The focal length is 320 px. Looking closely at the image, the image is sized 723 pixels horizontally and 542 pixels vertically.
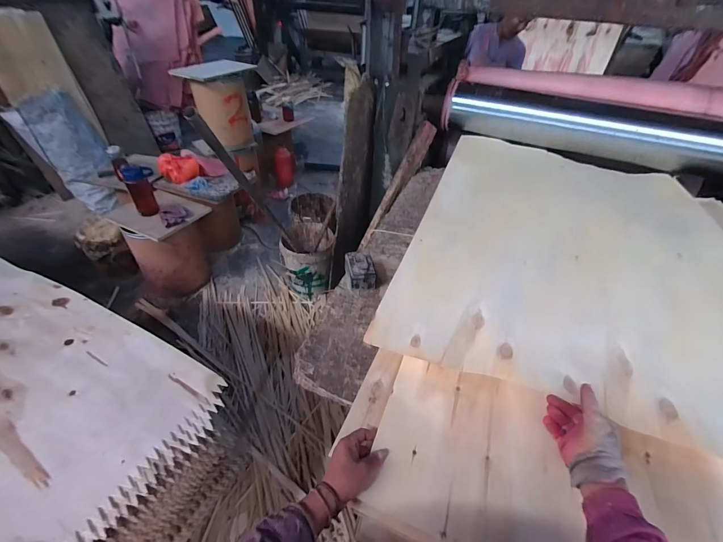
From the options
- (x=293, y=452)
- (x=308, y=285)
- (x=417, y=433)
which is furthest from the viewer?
(x=308, y=285)

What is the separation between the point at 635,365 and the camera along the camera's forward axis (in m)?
0.593

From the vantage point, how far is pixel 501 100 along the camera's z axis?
1404mm

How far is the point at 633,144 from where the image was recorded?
49.18 inches

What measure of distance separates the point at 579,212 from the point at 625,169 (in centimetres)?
65.4

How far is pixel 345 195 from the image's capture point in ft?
5.222

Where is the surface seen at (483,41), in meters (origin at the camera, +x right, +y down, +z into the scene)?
(0.858, -1.611, 2.267)

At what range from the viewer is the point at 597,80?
1.352 m

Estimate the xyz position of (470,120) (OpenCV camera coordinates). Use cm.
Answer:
(49.5, -68.6, 147.1)

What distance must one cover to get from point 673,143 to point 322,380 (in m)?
1.537

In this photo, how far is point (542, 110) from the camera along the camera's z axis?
1.365 metres

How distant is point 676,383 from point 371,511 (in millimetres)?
575

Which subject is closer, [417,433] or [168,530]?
[417,433]

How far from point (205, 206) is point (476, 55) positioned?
2.153 m

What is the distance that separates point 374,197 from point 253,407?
1.189 meters

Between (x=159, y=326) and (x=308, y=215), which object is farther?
(x=308, y=215)

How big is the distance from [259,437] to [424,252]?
103.4 centimetres

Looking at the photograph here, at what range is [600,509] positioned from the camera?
1.316 feet

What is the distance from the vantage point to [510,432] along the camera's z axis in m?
0.546

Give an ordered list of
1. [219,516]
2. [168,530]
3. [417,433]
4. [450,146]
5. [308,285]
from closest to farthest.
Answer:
1. [417,433]
2. [168,530]
3. [219,516]
4. [450,146]
5. [308,285]

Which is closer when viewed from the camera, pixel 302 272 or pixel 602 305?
pixel 602 305

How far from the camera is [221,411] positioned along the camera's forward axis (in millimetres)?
1372

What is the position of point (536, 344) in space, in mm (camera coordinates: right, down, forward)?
(333, 140, 616)
